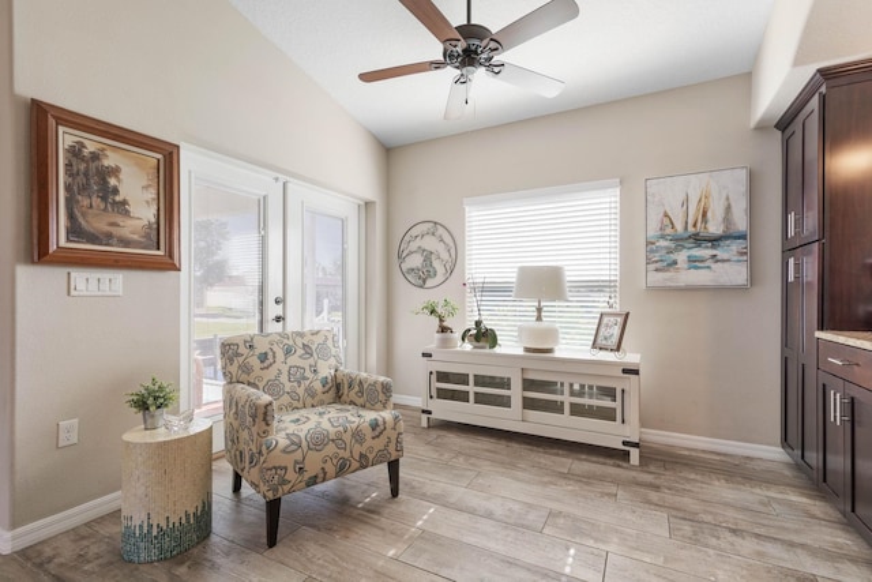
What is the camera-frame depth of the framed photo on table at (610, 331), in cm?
293.2
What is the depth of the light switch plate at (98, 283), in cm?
200.1
